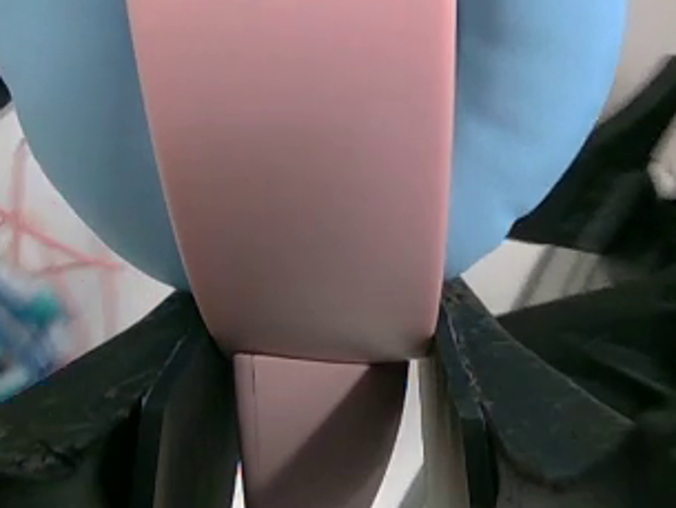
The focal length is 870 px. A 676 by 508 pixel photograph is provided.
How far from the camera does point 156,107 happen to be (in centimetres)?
8.7

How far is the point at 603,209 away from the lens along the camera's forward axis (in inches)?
15.19

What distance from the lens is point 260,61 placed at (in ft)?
0.27

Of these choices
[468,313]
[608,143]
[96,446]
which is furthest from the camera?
[608,143]

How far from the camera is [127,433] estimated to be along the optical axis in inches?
3.13

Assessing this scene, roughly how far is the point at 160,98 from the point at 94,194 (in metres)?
0.03

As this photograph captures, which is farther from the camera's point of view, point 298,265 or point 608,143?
point 608,143

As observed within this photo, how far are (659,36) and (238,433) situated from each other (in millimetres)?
720

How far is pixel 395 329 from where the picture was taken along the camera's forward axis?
0.362ft

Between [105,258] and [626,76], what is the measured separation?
529mm

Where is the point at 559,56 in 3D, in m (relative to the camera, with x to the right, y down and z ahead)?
(0.026, -0.023, 0.100)

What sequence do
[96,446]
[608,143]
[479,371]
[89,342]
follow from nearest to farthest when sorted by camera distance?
[96,446] → [479,371] → [608,143] → [89,342]

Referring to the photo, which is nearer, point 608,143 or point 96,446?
point 96,446

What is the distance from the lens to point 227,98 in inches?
3.35

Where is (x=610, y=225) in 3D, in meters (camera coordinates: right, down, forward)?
(0.124, -0.013, 0.391)

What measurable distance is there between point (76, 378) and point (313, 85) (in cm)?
3.9

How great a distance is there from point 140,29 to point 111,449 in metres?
0.04

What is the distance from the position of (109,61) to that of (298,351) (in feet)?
0.14

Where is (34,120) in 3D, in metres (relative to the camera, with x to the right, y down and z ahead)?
(-0.037, -0.016, 0.107)

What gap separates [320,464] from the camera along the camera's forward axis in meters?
0.13

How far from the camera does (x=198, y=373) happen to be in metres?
0.10

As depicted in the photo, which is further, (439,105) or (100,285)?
(100,285)

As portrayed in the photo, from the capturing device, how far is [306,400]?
4.69 inches
